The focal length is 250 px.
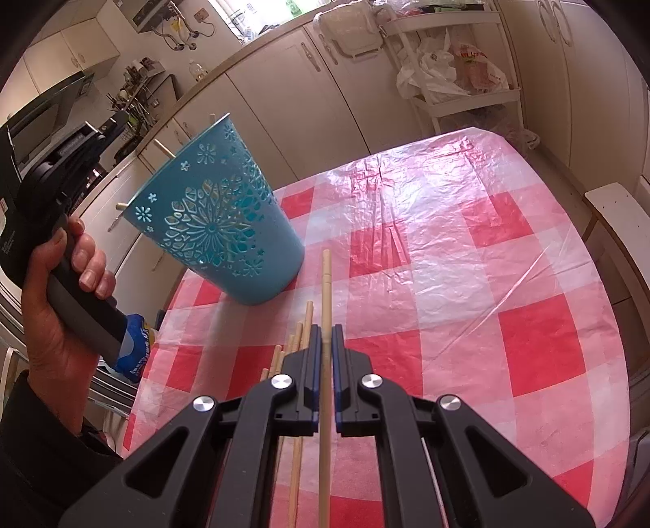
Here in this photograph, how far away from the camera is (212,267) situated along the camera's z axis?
0.196 metres

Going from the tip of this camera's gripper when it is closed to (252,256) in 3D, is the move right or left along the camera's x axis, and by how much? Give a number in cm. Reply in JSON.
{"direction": "left", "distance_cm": 6.4}

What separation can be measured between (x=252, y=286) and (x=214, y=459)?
18.1 centimetres

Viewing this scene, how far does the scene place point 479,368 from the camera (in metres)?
0.122

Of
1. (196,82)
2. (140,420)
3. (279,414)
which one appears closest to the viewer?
(279,414)

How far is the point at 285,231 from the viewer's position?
0.229 m

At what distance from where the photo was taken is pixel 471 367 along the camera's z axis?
0.125 metres

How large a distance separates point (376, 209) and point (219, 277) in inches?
6.63

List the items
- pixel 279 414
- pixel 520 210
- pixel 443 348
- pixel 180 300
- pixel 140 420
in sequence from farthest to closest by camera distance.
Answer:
pixel 180 300 → pixel 140 420 → pixel 520 210 → pixel 443 348 → pixel 279 414

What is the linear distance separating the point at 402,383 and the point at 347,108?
1.005 metres

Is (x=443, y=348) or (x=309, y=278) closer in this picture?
(x=443, y=348)

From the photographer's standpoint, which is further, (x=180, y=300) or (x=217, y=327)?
(x=180, y=300)

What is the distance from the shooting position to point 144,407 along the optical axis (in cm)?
22.2

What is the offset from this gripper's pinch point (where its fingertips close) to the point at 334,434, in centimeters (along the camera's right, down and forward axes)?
(0.4, 6.7, 0.5)

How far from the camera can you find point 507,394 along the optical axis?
0.102 metres

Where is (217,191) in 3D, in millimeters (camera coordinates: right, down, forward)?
(-78, -58, 160)

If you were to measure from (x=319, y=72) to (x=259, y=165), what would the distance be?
54.2 centimetres

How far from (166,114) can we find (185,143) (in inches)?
7.91

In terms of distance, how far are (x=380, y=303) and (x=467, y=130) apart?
26.6cm

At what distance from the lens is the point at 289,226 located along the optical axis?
9.35 inches

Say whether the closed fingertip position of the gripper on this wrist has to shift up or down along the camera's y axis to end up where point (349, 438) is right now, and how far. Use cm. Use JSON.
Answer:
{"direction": "down", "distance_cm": 6.8}

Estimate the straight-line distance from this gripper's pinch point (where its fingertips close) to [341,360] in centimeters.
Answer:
3.8

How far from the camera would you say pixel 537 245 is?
14.0 centimetres

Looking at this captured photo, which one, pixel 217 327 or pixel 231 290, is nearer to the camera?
pixel 231 290

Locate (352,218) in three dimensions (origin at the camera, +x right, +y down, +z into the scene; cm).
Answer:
(2.7, -5.7, 26.1)

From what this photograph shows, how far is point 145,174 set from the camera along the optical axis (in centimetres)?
108.3

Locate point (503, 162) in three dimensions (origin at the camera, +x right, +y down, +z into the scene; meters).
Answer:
(0.191, -0.119, 0.200)
